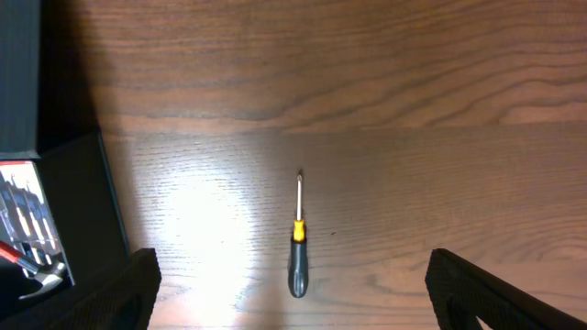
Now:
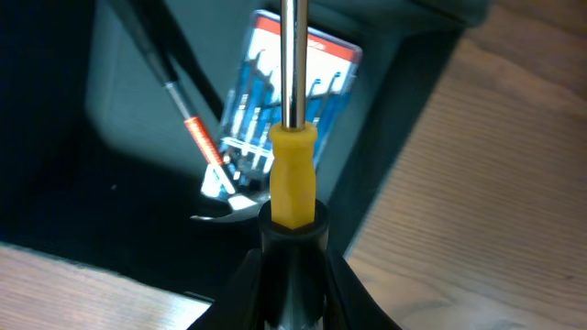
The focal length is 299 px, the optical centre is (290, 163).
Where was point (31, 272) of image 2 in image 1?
out of view
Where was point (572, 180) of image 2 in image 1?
[281, 171]
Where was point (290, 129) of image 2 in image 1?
moved
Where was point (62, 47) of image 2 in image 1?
out of view
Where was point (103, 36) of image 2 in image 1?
out of view
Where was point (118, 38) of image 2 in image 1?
out of view
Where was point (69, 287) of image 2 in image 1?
out of view
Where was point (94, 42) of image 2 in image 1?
out of view
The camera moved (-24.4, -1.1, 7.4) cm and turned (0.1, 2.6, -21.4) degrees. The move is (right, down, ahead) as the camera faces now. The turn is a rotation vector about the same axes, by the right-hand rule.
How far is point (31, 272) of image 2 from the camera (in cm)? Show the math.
Same point in image 1: out of view, so can't triangulate
Estimated depth ≈ 26.9 cm
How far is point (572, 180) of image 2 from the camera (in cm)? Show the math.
Same point in image 1: (281, 171)
Lens distortion: small
Corrected for the turn = (281, 171) rotated by (-0.1, -2.6, 21.4) degrees = (265, 165)
Parallax in x = 265 - 572 = -307 px
Pixels from centre = 265 - 290 = -25 px
Depth = (focal length × move right - pixels from centre × move ahead) / parallax = (299 × (-24.4) - (-25) × 7.4) / (-307) = (-7295.6 - (-185)) / (-307) = -7110.6 / (-307) = 23.2 cm
